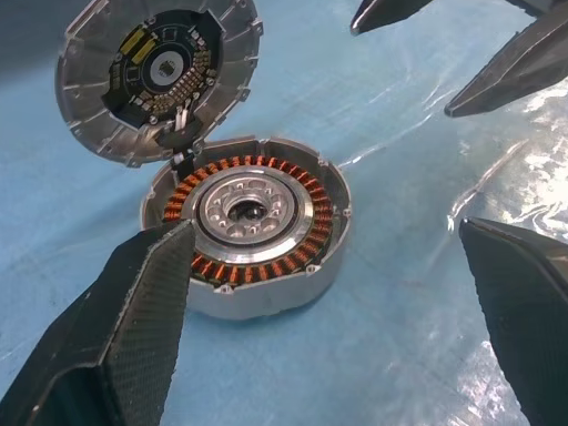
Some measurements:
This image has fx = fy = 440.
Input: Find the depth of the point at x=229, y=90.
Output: 20.7 cm
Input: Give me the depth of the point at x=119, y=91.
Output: 17.2 cm
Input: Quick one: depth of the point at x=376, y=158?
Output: 27.0 cm
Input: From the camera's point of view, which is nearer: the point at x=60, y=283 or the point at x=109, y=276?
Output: The point at x=109, y=276
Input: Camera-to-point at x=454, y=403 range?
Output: 17.2 cm
